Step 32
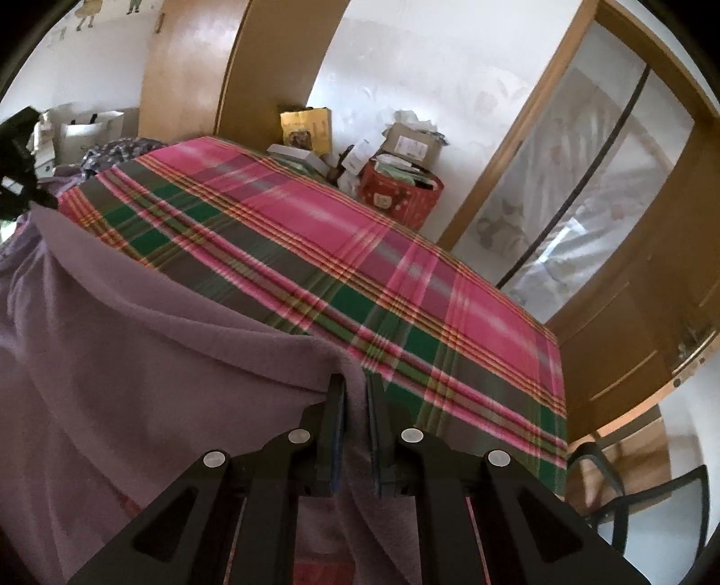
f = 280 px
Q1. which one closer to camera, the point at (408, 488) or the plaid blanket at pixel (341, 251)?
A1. point at (408, 488)

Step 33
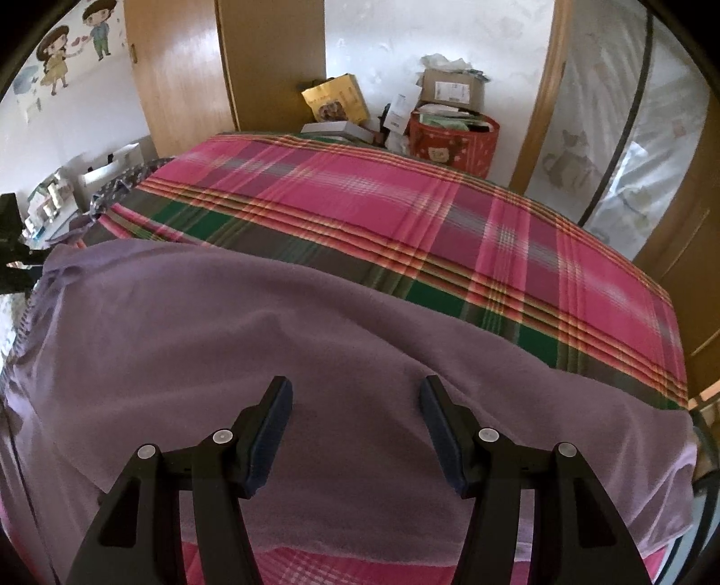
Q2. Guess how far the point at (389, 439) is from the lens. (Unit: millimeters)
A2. 115

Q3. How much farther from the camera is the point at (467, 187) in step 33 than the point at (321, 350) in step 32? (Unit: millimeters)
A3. 138

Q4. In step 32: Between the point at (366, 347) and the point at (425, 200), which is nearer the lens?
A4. point at (366, 347)

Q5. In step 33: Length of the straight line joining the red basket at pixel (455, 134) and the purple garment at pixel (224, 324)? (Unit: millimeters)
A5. 893

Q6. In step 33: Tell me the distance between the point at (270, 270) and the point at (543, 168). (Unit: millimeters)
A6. 1437

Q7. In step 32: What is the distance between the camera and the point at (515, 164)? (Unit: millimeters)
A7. 1091

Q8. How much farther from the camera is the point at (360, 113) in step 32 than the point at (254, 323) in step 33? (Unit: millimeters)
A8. 928

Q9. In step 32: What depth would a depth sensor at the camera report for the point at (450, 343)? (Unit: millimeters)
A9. 283

